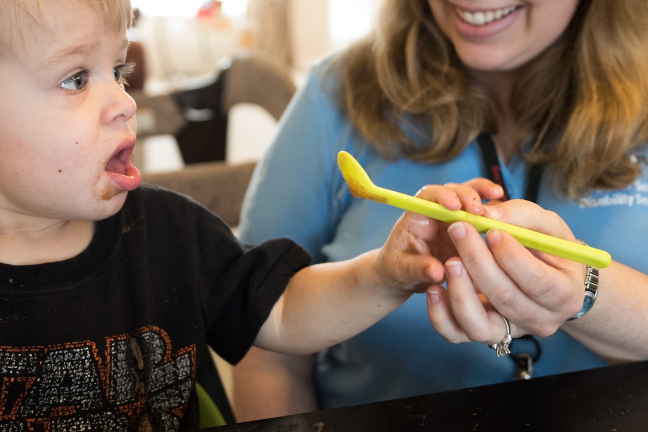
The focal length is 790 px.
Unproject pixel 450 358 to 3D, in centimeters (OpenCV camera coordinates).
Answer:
(17, 19, 105)

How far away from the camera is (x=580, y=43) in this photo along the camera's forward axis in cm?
113

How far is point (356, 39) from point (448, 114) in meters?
0.27

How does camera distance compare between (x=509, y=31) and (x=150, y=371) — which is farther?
(x=509, y=31)

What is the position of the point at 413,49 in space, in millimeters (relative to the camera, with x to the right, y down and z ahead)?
(134, -252, 1181)

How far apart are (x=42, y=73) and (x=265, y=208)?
1.51 feet

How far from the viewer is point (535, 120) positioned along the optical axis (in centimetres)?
113

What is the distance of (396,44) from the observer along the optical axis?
47.7 inches

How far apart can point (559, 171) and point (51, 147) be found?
654mm

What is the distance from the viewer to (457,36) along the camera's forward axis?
1.13 metres

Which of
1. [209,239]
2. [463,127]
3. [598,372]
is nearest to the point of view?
[598,372]

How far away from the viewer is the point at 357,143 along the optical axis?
1147 mm

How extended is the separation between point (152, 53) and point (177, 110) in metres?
5.13

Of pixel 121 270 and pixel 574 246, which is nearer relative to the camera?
pixel 574 246

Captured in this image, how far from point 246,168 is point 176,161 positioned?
2.97 meters

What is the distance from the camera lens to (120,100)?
785 millimetres

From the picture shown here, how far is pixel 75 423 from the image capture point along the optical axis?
0.81 metres

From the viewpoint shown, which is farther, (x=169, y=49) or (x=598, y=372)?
(x=169, y=49)

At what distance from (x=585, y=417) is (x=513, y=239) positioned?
160mm

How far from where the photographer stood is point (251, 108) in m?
5.14

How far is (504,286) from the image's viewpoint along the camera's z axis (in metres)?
0.72

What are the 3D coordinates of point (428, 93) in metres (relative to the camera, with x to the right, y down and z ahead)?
(0.15, -0.18, 1.13)

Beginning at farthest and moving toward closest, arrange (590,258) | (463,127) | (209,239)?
1. (463,127)
2. (209,239)
3. (590,258)
